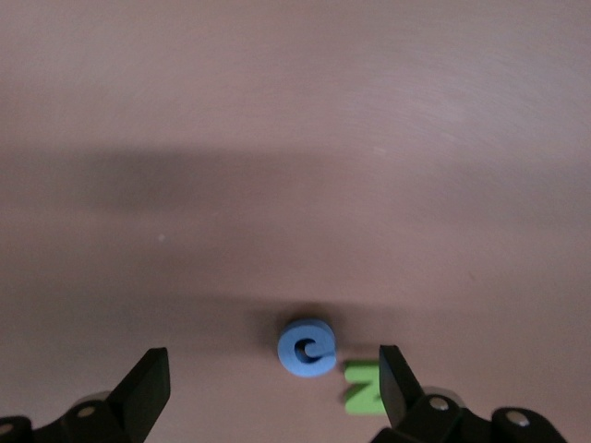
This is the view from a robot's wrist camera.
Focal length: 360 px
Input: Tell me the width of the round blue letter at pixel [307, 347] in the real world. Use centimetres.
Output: About 3.2cm.
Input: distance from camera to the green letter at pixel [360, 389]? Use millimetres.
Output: It's 197mm away.
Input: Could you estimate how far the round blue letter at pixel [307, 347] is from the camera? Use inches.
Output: It's about 7.5in away.
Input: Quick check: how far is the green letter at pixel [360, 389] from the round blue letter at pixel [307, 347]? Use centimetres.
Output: That's roughly 4.0cm.
